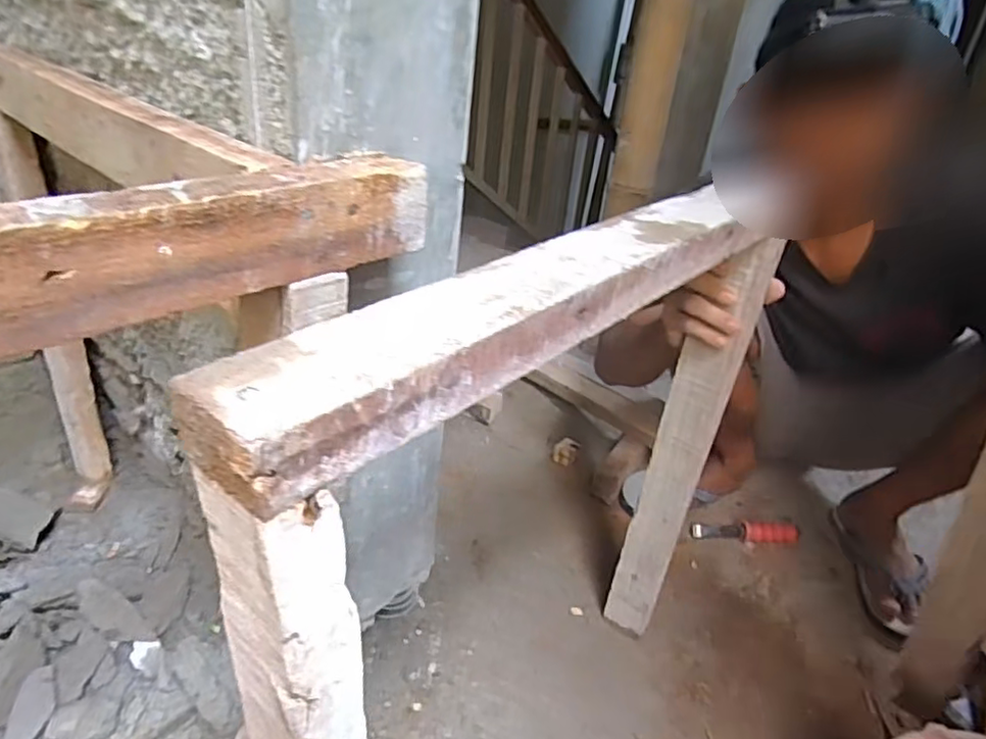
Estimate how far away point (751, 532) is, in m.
1.030
